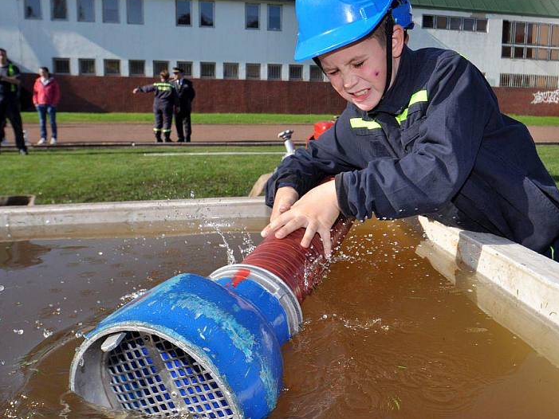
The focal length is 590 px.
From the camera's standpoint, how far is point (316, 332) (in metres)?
2.26

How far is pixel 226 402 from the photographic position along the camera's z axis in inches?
62.5

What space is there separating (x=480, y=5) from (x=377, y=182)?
35460 millimetres

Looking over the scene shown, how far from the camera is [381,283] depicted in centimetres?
281

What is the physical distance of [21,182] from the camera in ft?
23.2

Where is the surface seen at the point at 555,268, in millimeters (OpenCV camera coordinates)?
(1084, 230, 2313)

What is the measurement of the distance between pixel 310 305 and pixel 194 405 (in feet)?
3.37

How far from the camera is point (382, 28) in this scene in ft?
7.22

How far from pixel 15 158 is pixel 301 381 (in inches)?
376

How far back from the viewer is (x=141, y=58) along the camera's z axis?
30796 millimetres

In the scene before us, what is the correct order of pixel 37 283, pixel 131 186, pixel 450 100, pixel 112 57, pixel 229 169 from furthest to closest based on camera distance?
1. pixel 112 57
2. pixel 229 169
3. pixel 131 186
4. pixel 37 283
5. pixel 450 100

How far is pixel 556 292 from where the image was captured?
2146 millimetres

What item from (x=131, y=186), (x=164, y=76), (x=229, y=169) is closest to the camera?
(x=131, y=186)

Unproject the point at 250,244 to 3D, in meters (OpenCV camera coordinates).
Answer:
(-0.18, 0.22, 3.68)

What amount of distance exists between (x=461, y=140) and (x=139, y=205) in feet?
8.66

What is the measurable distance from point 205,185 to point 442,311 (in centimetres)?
460

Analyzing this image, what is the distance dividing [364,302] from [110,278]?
1.33 m

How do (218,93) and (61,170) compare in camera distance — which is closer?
(61,170)

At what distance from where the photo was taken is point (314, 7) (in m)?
2.19

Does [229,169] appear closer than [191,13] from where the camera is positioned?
Yes

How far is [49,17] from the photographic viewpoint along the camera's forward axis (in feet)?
98.3

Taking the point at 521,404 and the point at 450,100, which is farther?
the point at 450,100

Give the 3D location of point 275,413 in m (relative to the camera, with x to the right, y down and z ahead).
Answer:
(-0.01, 0.58, 1.69)
